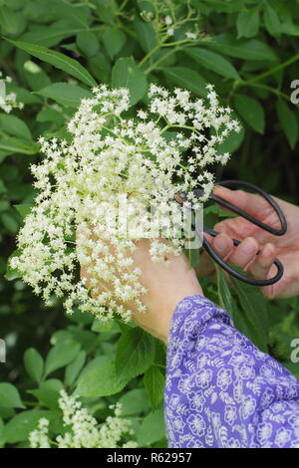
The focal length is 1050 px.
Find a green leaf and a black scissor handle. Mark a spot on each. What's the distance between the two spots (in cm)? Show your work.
Green leaf: at (57, 61), depth ~ 94.6 cm
Black scissor handle: at (235, 271), depth ~ 92.8 cm
Gap across the image ~ 24.8 cm
Depth gap = 94.6 - 92.8 = 1.8 cm
Straight-line distance = sqrt(gap across the image**2 + depth gap**2) = sqrt(24.8**2 + 1.8**2) = 24.9 cm
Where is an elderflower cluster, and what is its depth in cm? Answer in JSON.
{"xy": [108, 186], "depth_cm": 84.7}
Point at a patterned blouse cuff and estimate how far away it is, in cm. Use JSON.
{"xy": [192, 320], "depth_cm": 83.6}
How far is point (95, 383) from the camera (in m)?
0.979
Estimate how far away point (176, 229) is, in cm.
85.5
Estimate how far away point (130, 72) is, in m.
0.967
